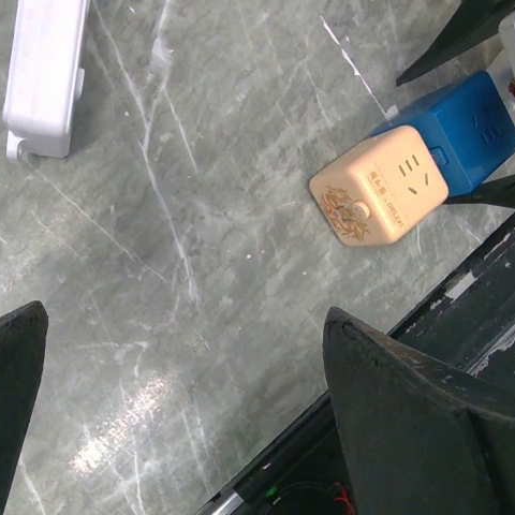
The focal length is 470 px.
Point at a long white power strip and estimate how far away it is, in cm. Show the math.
Location: (45, 83)
Endpoints: (9, 75), (82, 85)
Apparent span = √((82 − 9)² + (85 − 75)²) = 74 px
Real span ≈ 3.3 cm
Depth = focal length × real span / apparent span = 470 × 3.3 / 74 = 21.0 cm
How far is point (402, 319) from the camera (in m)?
0.366
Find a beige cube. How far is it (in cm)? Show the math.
Location: (380, 188)
Endpoints: (329, 220), (433, 160)
Apparent span = √((433 − 329)² + (220 − 160)²) = 120 px
Real span ≈ 7.4 cm
Depth = focal length × real span / apparent span = 470 × 7.4 / 120 = 29.0 cm
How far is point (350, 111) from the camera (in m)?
0.338
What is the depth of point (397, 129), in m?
0.291
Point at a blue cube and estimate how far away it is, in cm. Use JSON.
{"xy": [459, 117], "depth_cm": 28.4}
